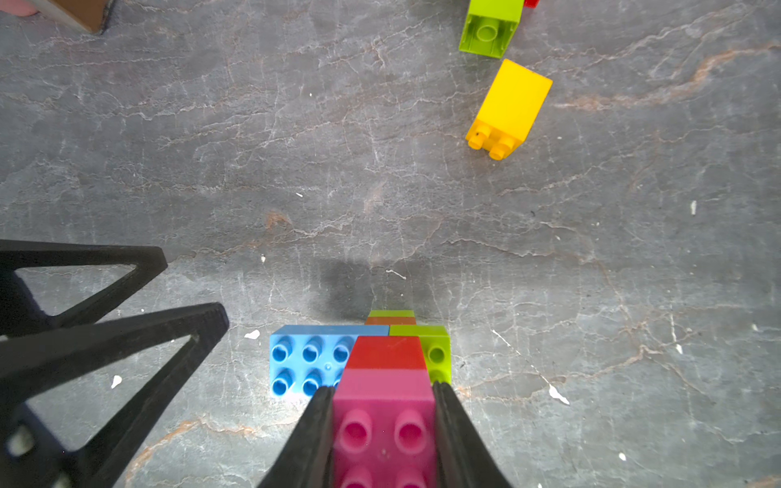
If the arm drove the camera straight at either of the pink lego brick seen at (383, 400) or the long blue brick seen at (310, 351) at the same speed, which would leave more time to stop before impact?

the long blue brick

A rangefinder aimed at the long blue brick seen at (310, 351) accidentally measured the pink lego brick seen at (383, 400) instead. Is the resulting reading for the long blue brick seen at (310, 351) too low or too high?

too low

